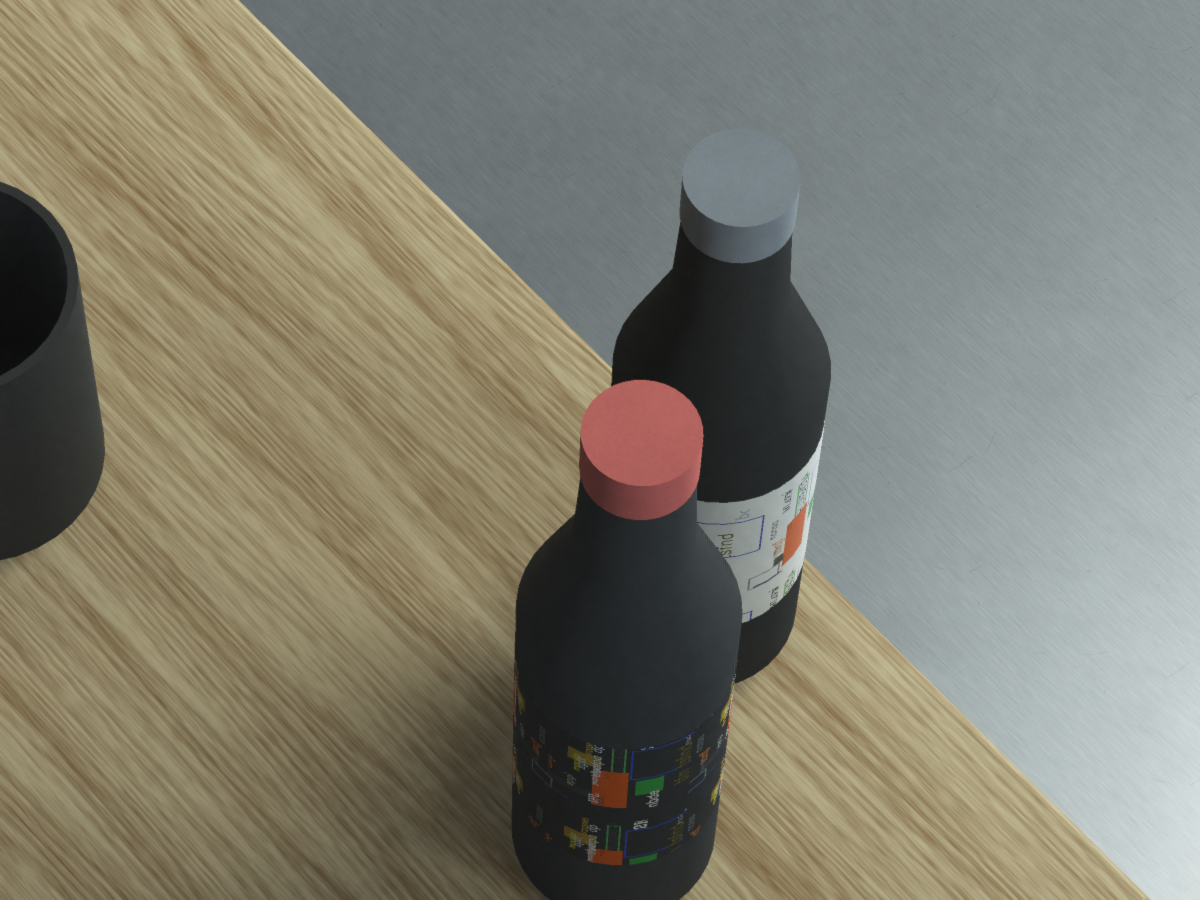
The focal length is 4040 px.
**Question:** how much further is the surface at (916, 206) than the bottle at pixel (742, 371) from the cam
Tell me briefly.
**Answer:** 1.09 metres more distance.

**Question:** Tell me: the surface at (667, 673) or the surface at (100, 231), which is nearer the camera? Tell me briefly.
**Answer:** Closer: the surface at (667, 673)

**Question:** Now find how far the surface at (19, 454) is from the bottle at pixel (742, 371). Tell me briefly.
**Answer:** About 0.23 metres.

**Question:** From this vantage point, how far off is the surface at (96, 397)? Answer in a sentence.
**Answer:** The depth is 1.22 metres.

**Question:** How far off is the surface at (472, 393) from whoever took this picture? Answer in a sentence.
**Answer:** It's 1.26 metres away.

